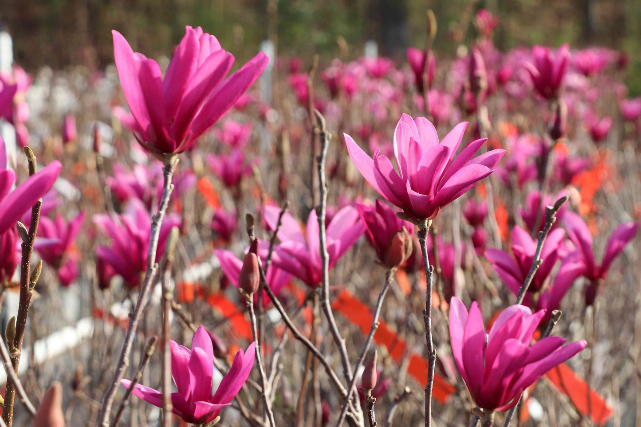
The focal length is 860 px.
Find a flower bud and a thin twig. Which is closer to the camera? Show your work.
Flower bud: pixel (250, 270), depth ~ 62.0 cm
Thin twig: pixel (143, 291), depth ~ 51.6 cm
Depths: 51.6 < 62.0
Closer to the camera: thin twig
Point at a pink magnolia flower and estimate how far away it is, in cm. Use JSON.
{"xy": [424, 166], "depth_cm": 59.7}
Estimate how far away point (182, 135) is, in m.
0.59
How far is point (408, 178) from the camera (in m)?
0.60
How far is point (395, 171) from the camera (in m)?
0.60
